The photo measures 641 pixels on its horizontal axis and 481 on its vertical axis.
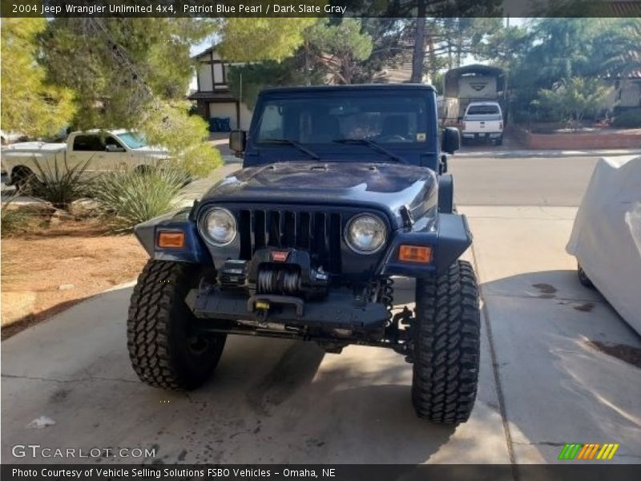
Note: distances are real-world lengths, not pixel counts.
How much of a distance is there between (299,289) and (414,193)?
0.88 metres

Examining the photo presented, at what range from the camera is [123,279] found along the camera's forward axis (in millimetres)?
5852

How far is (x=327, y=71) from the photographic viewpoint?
77.0 feet

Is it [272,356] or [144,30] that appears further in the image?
[144,30]

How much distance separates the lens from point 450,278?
290 centimetres

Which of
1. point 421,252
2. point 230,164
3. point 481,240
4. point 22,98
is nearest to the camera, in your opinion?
point 421,252

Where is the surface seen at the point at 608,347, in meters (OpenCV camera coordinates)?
(2.07, 0.77, 4.04)

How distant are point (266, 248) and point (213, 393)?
4.00 ft

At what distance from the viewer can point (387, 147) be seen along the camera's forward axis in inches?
162

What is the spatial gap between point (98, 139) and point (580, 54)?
767 inches

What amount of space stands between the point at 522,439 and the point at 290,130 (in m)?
2.66

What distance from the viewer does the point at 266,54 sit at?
7.96m

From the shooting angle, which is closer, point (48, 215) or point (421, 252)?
point (421, 252)

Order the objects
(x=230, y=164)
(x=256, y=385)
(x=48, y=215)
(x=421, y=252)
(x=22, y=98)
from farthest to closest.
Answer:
(x=230, y=164) > (x=48, y=215) > (x=22, y=98) > (x=256, y=385) > (x=421, y=252)

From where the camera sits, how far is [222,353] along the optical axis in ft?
13.0

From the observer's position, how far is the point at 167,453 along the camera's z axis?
285 centimetres

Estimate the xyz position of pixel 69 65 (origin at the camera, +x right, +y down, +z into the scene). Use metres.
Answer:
(-3.13, -2.18, 7.01)

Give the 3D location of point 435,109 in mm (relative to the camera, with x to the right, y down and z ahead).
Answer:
(860, -980, 4203)

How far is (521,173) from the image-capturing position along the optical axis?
1466 cm

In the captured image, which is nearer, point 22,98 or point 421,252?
point 421,252

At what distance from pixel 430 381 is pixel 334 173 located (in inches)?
52.4

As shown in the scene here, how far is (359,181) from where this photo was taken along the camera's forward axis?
3.15 meters

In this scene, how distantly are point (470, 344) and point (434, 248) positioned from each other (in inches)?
20.0
